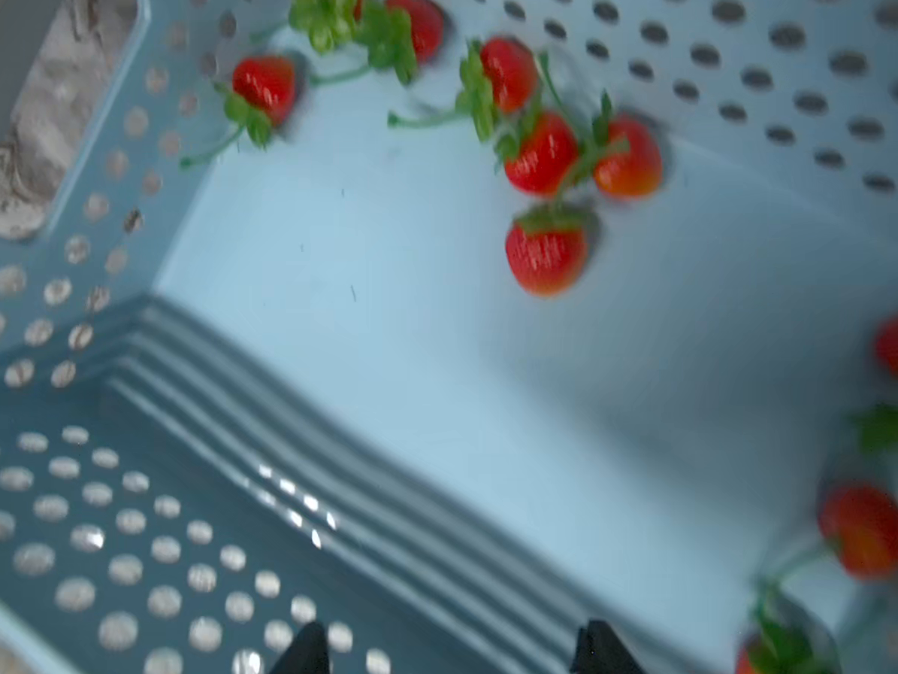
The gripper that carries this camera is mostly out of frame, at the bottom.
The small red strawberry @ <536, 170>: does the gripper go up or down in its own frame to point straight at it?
Up.
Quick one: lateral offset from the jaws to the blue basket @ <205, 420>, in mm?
Left: 102 mm.
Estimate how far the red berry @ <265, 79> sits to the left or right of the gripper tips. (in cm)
Left: 7.2 cm.
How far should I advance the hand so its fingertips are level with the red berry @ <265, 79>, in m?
Roughly 0.143 m.
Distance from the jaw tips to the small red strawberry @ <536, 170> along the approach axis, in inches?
Roughly 4.5 in.
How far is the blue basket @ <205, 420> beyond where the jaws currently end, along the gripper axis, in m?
Roughly 0.106 m.
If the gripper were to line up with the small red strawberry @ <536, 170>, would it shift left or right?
Right.
